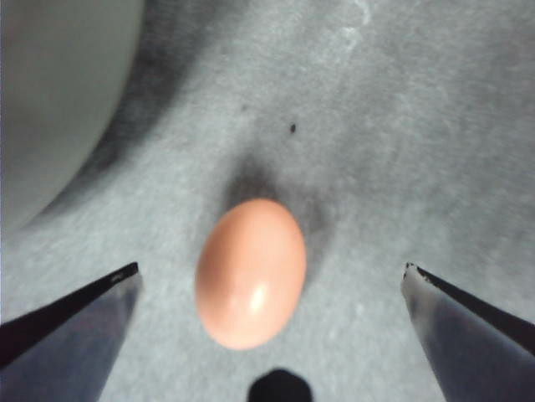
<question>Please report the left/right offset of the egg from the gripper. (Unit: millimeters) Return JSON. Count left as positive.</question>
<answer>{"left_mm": 8}</answer>
